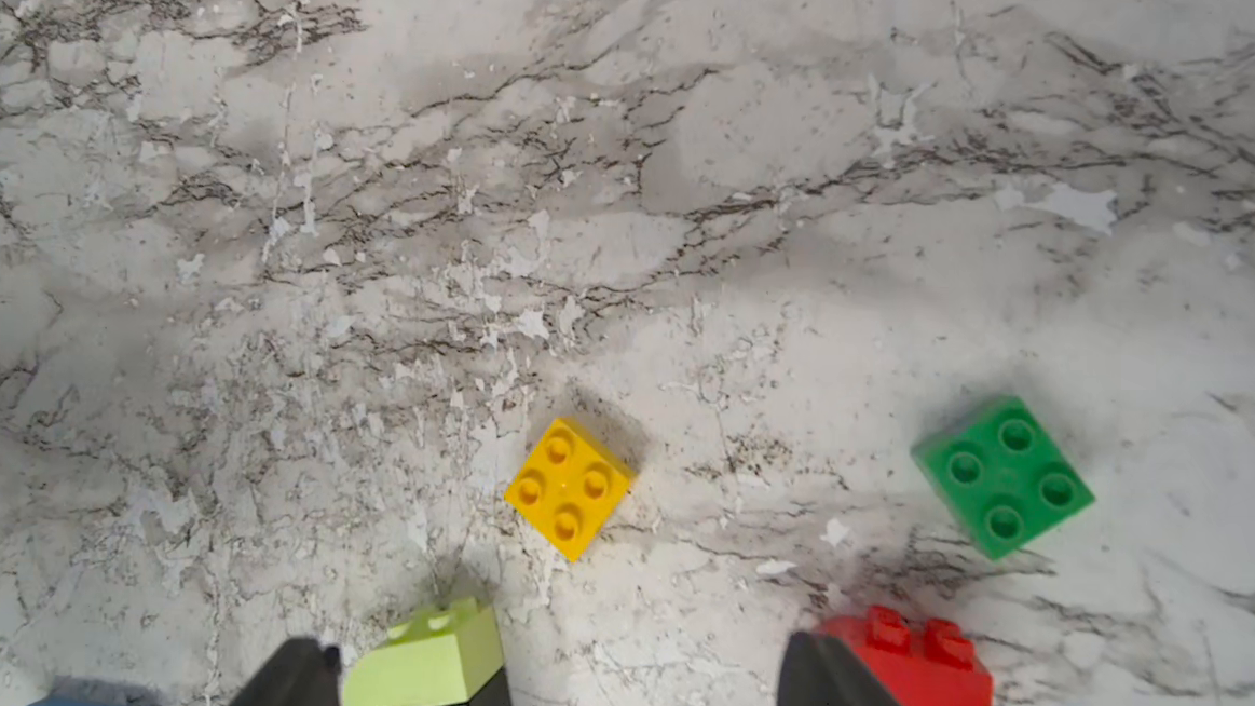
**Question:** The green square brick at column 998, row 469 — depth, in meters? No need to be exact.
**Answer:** About 0.21 m.

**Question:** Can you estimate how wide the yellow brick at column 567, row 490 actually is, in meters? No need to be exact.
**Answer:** About 0.03 m.

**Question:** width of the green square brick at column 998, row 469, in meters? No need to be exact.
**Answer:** About 0.03 m.

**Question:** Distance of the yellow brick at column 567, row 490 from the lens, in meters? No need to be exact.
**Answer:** About 0.24 m.

